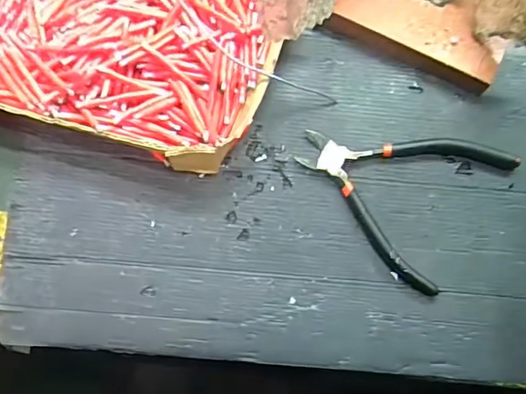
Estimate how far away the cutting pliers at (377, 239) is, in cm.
36.5
